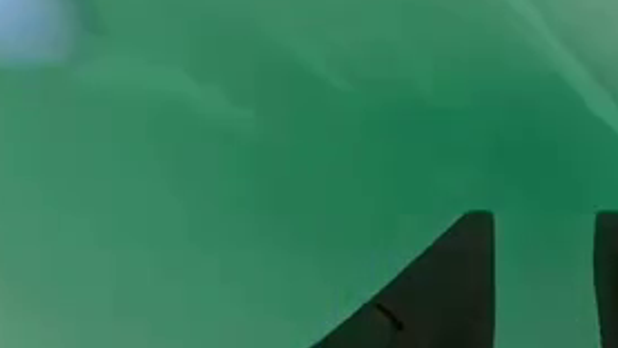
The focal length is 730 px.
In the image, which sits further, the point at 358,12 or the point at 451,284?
the point at 358,12

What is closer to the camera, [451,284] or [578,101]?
[451,284]

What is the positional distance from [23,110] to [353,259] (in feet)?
0.227

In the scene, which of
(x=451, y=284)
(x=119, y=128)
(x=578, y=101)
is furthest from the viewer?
(x=119, y=128)

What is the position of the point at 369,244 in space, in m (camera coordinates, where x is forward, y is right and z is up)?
(0.146, 0.012, -0.014)

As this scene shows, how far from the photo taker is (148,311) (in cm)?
15.9

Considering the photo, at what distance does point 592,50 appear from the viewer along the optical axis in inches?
5.02

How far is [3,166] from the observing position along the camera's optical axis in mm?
158

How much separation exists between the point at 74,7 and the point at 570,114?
0.095 metres

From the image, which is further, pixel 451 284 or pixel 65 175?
pixel 65 175

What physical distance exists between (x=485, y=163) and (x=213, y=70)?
0.055 metres

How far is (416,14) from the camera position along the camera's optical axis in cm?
13.3

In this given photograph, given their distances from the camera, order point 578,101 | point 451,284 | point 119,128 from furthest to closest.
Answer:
1. point 119,128
2. point 578,101
3. point 451,284

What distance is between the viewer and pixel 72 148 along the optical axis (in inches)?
6.06

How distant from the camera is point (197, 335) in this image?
0.158 m

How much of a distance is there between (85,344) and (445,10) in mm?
99

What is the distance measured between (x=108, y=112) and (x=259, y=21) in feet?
0.113

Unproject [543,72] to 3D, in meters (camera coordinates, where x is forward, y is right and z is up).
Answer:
(0.131, 0.044, 0.019)

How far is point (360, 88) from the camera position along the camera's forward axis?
139mm

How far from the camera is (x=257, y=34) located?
5.55 inches

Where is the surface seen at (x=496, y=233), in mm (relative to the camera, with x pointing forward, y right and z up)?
(140, 37, -12)

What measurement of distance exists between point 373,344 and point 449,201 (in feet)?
0.251

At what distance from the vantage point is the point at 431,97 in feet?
0.447
